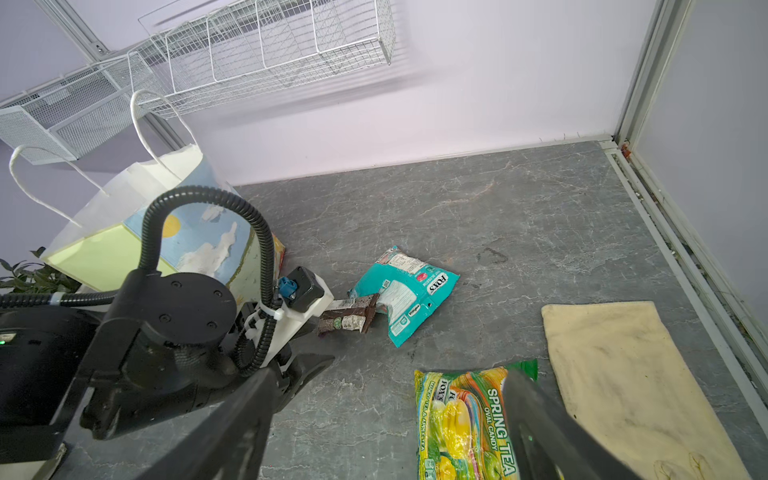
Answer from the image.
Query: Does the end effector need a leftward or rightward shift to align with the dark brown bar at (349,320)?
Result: left
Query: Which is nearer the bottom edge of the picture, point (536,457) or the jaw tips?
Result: point (536,457)
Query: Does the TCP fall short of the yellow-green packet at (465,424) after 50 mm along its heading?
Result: yes
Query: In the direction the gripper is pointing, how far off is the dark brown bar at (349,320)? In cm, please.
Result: 24.0 cm
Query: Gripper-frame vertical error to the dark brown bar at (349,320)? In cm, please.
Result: down: 20.3 cm
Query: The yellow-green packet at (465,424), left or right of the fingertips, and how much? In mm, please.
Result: right: 87 mm
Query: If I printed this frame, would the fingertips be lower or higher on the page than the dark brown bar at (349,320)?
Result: lower
